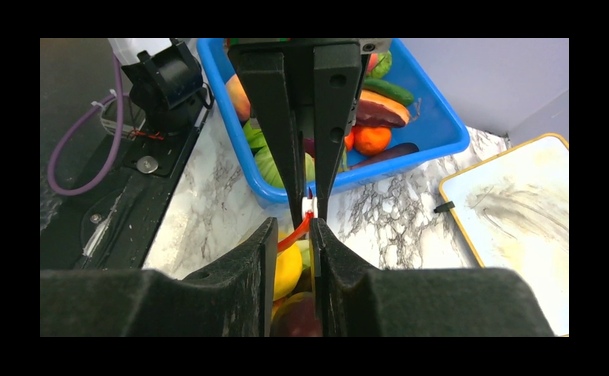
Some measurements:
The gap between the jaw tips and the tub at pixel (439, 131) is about four hundred forty-four millimetres.
